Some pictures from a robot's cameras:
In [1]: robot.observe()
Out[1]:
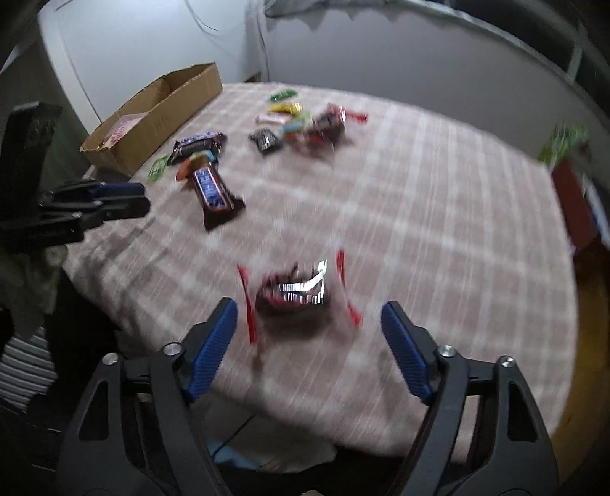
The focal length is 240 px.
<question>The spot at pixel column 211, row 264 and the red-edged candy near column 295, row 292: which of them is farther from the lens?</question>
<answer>The spot at pixel column 211, row 264</answer>
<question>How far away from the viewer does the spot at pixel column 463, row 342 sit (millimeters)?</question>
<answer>Approx. 139 mm</answer>
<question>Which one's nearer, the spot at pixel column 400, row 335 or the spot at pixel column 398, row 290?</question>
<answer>The spot at pixel column 400, row 335</answer>
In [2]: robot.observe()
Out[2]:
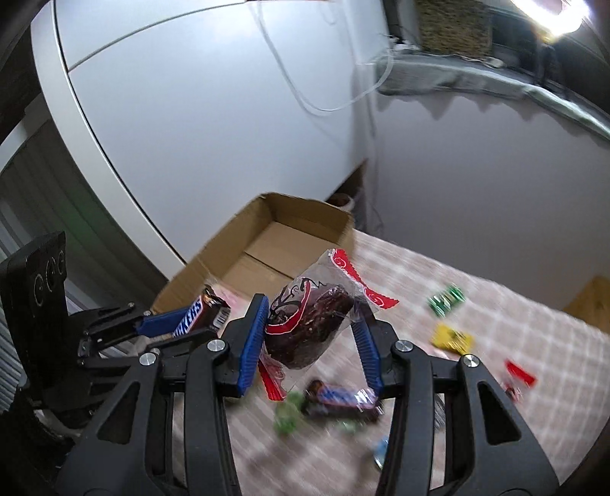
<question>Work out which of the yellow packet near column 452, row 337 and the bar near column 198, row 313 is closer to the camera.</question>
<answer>The bar</answer>
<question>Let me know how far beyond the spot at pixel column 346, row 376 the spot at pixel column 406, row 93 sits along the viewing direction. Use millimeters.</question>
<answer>Approx. 264 mm</answer>
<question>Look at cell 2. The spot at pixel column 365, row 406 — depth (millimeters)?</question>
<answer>Approx. 172 mm</answer>
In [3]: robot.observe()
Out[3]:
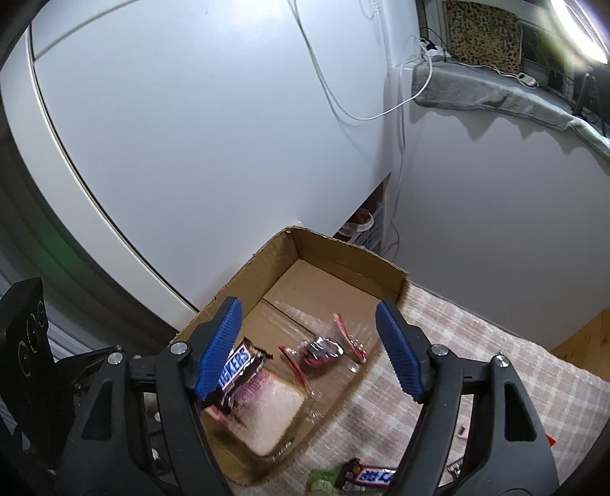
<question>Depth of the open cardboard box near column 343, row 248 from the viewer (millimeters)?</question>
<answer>Approx. 260 mm</answer>
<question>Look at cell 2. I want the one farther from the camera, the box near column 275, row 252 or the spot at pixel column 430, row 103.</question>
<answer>The spot at pixel column 430, row 103</answer>
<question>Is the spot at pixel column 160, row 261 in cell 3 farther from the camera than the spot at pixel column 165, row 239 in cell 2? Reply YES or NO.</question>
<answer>NO</answer>
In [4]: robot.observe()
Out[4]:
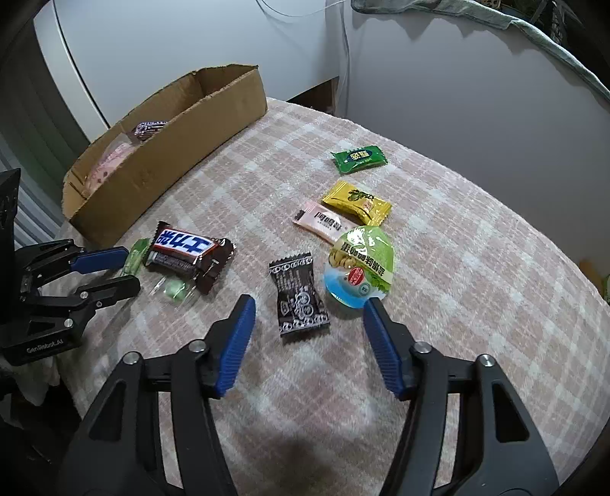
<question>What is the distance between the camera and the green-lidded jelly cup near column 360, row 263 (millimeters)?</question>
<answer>Approx. 121 mm</answer>
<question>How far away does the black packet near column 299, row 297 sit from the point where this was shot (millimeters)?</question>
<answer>Approx. 128 mm</answer>
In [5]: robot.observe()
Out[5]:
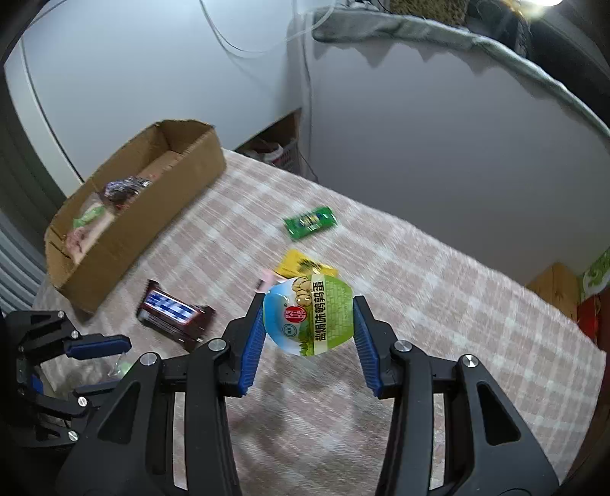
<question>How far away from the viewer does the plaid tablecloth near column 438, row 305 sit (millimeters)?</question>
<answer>Approx. 166 mm</answer>
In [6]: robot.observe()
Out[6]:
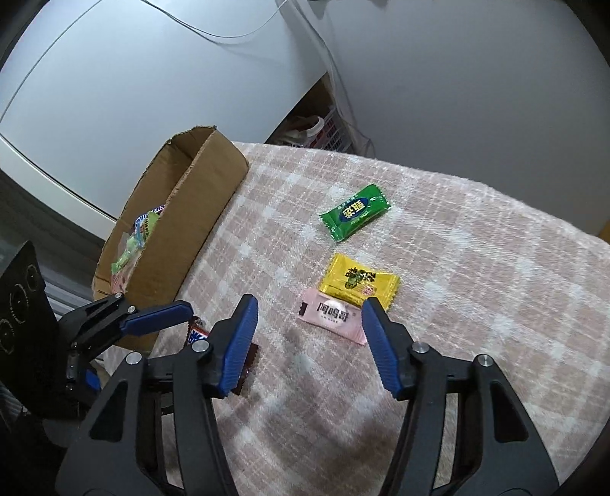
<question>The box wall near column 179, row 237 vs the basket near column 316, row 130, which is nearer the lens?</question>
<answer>The box wall</answer>
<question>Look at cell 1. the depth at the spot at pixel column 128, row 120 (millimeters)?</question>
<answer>Approx. 268 mm</answer>
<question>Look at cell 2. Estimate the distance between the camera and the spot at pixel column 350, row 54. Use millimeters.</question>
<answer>Approx. 477 mm</answer>
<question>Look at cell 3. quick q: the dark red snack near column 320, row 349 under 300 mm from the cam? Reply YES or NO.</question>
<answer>YES</answer>
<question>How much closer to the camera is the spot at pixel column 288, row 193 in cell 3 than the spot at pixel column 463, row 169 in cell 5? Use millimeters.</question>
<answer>117 mm</answer>
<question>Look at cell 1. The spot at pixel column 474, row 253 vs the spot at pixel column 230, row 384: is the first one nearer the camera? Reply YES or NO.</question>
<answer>NO</answer>
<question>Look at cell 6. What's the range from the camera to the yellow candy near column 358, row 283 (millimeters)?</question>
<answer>Approx. 132 mm</answer>
